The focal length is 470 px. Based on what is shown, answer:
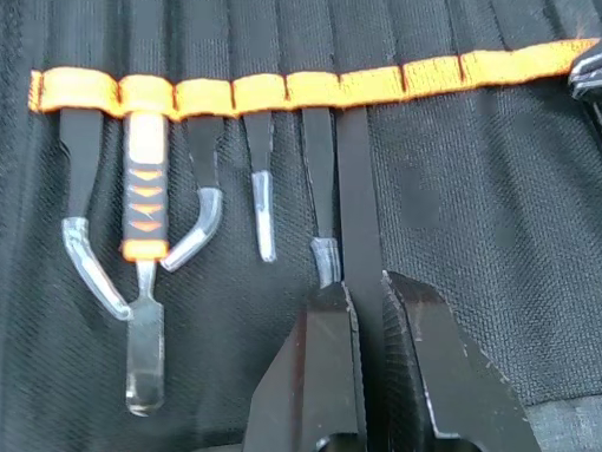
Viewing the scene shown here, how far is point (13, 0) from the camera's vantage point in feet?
0.447

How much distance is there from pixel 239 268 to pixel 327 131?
0.042 meters

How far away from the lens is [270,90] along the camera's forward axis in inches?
4.90

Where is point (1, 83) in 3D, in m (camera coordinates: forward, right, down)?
(0.127, -0.079, -0.038)

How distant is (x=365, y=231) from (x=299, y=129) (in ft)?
0.111

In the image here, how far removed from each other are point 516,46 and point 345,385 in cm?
11.2

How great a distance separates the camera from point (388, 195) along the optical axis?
11.6cm

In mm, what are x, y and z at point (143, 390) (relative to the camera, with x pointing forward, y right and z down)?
(100, -34, 35)

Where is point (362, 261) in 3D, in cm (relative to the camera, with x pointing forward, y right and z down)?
(10.6, 1.4, 0.8)

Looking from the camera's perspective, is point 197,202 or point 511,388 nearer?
point 511,388

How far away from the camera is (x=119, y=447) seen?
3.80 inches

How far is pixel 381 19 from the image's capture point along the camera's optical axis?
0.133 m

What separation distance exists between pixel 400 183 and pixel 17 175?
0.096 metres

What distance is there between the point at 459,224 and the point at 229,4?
0.303 feet

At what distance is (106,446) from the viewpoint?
9.6cm

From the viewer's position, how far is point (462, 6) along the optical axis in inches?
5.19

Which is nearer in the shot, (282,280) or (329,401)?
(329,401)

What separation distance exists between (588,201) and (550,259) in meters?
0.020

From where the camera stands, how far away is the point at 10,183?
11.8cm

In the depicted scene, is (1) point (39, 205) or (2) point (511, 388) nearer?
(2) point (511, 388)

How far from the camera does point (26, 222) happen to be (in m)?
0.113
